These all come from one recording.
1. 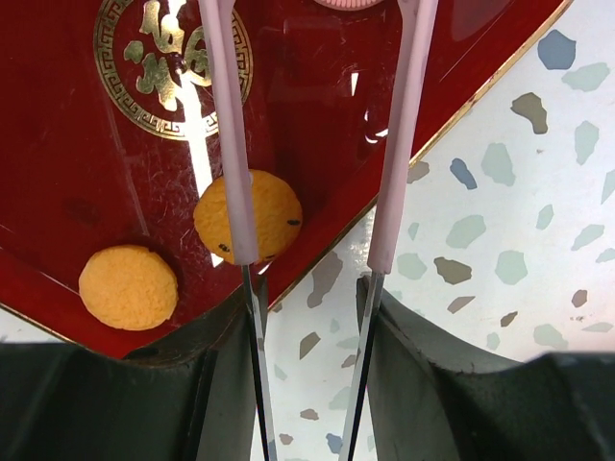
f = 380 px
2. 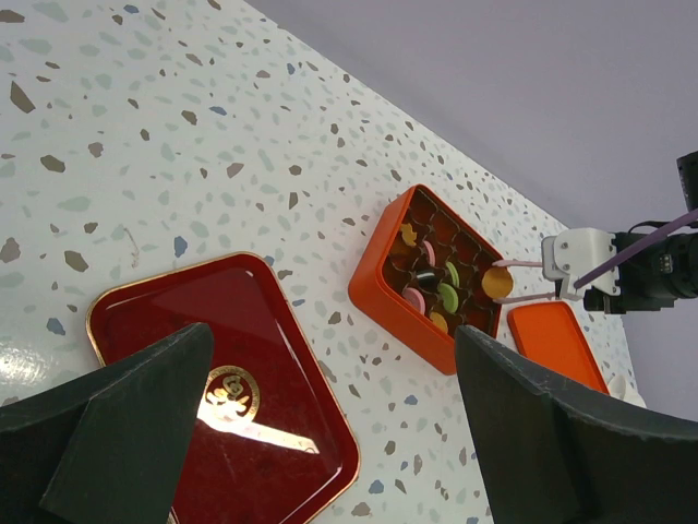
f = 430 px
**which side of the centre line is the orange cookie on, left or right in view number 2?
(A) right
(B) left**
A

